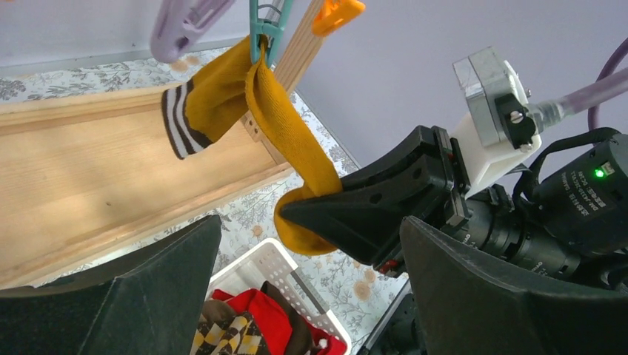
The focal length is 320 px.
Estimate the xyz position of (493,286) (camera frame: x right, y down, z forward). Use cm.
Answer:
(4.1, 2.4, 7.2)

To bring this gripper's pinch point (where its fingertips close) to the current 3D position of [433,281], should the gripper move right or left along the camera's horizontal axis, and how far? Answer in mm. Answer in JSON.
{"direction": "right", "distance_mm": 42}

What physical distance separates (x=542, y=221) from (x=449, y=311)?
15.4 cm

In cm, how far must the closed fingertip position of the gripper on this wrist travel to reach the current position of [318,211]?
8.8

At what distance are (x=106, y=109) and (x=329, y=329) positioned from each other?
504 millimetres

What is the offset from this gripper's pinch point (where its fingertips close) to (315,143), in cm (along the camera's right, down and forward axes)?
(0.2, -4.6, 7.7)

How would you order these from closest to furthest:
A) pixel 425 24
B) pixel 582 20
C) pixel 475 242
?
pixel 475 242 < pixel 582 20 < pixel 425 24

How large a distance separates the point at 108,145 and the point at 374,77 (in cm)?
57.7

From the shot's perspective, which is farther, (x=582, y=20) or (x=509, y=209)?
(x=582, y=20)

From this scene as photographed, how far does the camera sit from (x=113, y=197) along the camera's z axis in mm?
480

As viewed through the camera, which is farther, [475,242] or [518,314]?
[475,242]

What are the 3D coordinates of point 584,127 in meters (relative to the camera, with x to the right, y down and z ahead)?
(0.475, -0.094, 0.555)

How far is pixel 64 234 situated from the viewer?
42.4 cm

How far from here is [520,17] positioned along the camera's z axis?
22.13 inches

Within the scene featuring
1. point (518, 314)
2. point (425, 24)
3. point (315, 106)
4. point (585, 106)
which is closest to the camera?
point (518, 314)

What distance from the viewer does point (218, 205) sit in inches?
21.81

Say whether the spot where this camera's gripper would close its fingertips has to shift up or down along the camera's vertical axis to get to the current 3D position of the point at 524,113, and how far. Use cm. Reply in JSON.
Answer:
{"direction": "up", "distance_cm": 5.2}

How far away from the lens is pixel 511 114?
15.8 centimetres

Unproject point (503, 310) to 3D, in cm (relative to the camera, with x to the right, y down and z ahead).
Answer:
(4.1, 2.8, 6.9)

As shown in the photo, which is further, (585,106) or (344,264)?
(344,264)

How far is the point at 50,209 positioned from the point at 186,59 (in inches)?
16.43

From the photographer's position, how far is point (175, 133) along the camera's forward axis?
26.3 cm

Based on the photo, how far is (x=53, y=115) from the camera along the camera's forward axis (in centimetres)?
46.6

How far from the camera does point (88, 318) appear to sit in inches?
2.44

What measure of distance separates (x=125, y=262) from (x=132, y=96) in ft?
1.781

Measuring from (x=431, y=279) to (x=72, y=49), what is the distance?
27.96 inches

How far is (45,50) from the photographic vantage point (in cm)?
53.4
